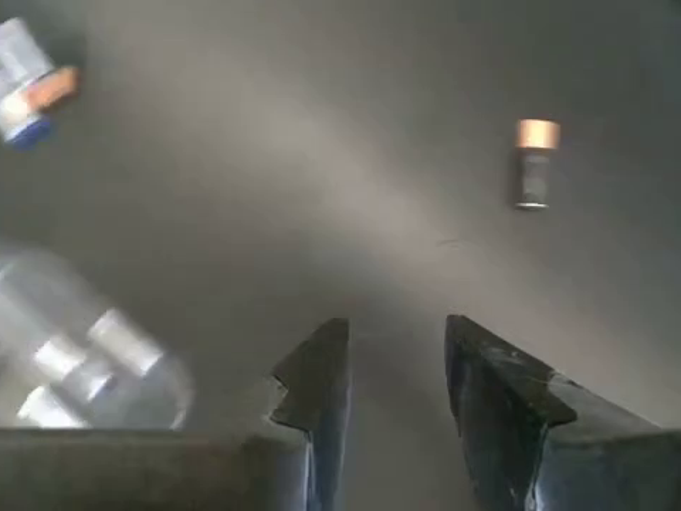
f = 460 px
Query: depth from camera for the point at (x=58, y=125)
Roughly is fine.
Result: 0.29 meters
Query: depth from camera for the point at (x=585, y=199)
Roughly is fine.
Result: 0.27 meters
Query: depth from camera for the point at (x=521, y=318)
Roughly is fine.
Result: 0.27 meters
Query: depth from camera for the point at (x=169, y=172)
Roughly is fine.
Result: 0.28 meters
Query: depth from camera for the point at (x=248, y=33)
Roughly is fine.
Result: 0.28 meters
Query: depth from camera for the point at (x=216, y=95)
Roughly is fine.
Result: 0.28 meters
